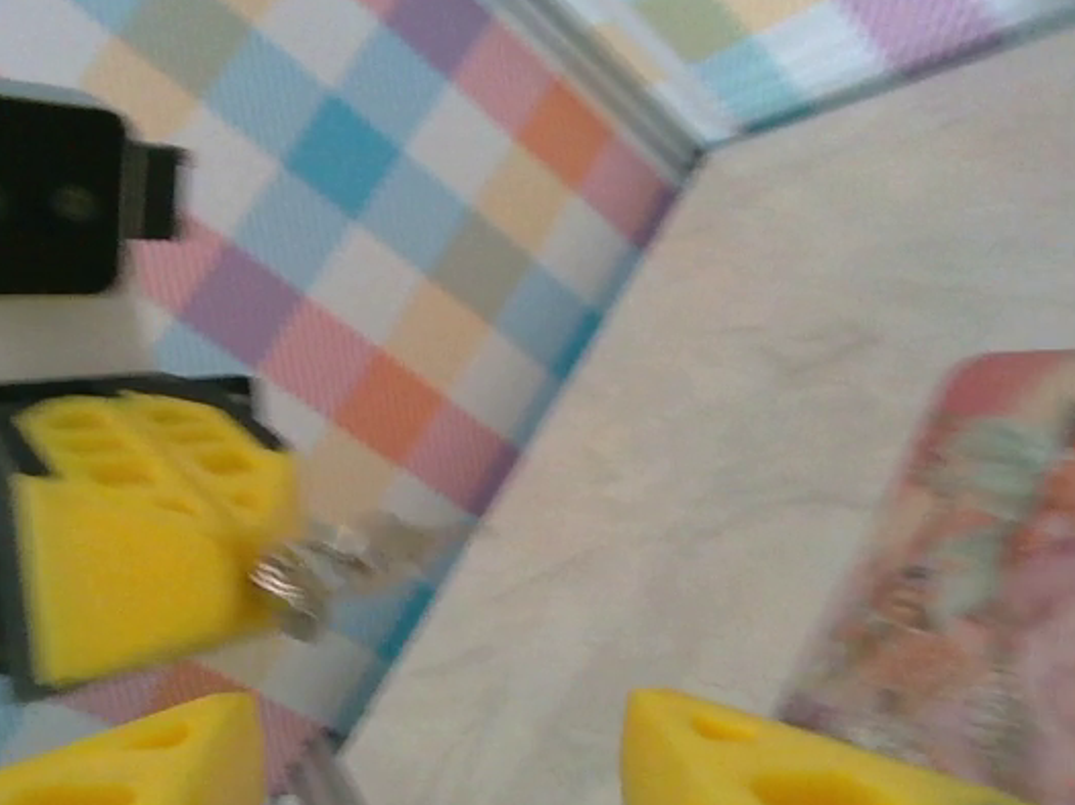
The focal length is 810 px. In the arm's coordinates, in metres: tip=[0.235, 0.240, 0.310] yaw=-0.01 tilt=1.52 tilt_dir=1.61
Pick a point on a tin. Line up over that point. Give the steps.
Tin: at (988, 569)
Spot straight below the gripper: below the picture
Offset right in the picture: about 0.047 m
Offset up in the picture: about 0.148 m
Picture right, in the arm's axes = (cos(yaw), sin(yaw)) = (cos(-0.01), sin(-0.01)) = (1.000, -0.010)
Picture up, in the arm's axes = (-sin(yaw), cos(yaw)) = (0.010, 1.000)
Move = offset right * picture right + offset up * picture up = 0.047 * (1.000, -0.010) + 0.148 * (0.010, 1.000) = (0.048, 0.148) m
Goal = tip + move = (0.235, 0.240) + (0.048, 0.148) = (0.283, 0.388) m
Distance to move = sqrt(0.048^2 + 0.148^2) = 0.156 m
Already lined up (within 0.02 m)? 0.156 >= 0.02, so no
